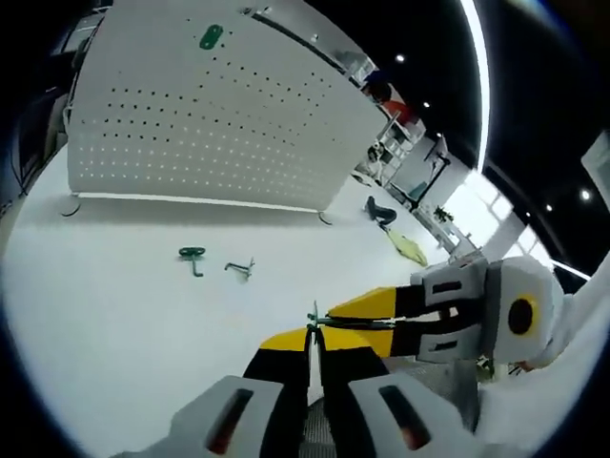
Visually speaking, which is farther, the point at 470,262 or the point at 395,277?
the point at 395,277

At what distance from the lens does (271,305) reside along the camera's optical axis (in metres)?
0.30

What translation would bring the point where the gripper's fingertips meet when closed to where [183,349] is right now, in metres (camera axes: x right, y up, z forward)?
(-0.148, -0.087, 0.051)

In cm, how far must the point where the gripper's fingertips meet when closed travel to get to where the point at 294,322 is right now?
19.6

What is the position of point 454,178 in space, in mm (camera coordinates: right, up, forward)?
(3968, 1509, 4375)

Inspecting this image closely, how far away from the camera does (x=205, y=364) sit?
0.580ft

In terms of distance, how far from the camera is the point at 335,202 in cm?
82.7

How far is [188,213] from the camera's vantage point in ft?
1.13

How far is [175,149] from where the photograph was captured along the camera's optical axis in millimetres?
276

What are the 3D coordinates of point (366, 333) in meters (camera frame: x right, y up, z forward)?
(0.037, -0.066, 0.118)

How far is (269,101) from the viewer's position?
1.013 feet

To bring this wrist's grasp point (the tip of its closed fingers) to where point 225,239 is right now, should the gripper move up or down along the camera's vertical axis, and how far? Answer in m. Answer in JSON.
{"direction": "up", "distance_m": 0.039}

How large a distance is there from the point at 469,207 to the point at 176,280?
6.09 meters

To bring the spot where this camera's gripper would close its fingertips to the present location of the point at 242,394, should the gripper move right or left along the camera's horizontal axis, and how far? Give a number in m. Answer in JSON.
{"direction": "left", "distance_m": 0.020}

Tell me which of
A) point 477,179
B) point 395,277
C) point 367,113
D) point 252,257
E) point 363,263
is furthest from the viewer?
point 477,179

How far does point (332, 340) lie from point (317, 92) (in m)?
0.42

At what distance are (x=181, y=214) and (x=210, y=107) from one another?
0.20 metres

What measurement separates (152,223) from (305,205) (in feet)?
1.39

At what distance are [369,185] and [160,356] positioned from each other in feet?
5.58

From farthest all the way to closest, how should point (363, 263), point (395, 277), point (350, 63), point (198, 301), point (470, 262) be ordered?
point (350, 63) → point (395, 277) → point (363, 263) → point (198, 301) → point (470, 262)

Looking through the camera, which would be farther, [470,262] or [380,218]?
[380,218]

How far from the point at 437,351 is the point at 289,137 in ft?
1.41

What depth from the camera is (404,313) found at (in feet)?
0.40

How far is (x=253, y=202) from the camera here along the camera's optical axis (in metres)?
0.48

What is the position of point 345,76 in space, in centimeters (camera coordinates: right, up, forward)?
(46.0, 204.2, 201.4)

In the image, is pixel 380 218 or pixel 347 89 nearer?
pixel 347 89

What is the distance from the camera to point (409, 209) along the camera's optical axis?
204.5 cm
